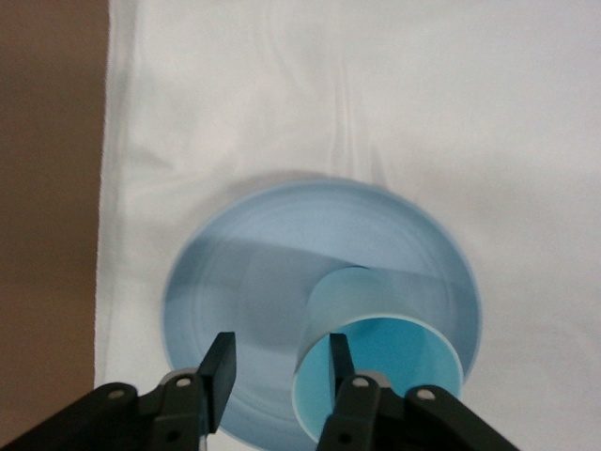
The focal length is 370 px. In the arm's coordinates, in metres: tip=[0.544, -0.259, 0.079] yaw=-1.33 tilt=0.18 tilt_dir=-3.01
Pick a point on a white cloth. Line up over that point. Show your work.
White cloth: at (460, 105)
Where the gripper would land: (289, 295)
Error right in the picture ≈ 0.101 m
Error up in the picture ≈ 0.115 m
Picture right, in the arm's axes = (cos(yaw), sin(yaw)) = (cos(-1.33), sin(-1.33)) = (0.238, -0.971)
Picture up, in the arm's axes = (-sin(yaw), cos(yaw)) = (0.971, 0.238)
Move = error right × picture right + error up × picture up = 0.101 × (0.238, -0.971) + 0.115 × (0.971, 0.238) = (0.136, -0.071) m
Target = tip + move = (0.544, -0.259) + (0.136, -0.071) = (0.680, -0.330) m
Distance to move = √(0.136² + (-0.071)²) = 0.153 m
Lined up to begin with (within 0.02 m)? 0.153 ≥ 0.02, so no
